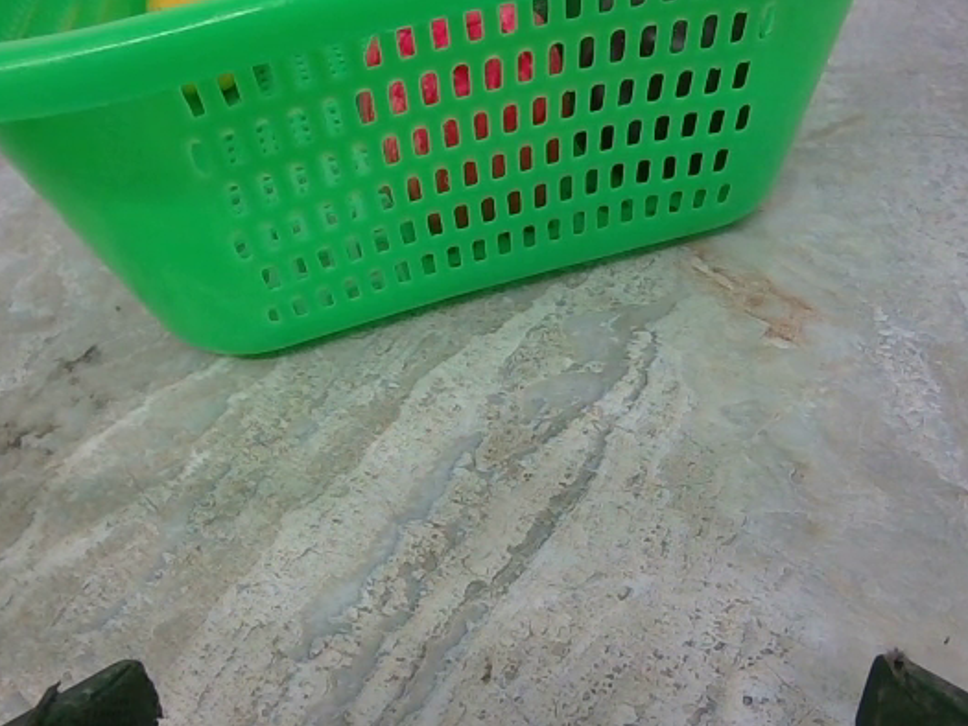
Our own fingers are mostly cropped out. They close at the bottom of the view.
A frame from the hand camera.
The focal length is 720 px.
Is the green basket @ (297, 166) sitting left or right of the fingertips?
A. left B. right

A

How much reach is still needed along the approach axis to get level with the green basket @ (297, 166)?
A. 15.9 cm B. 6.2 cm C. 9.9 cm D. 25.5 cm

C

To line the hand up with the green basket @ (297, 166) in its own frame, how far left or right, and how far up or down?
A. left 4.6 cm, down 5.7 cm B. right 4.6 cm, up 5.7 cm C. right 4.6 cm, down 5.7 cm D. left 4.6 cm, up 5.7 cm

D

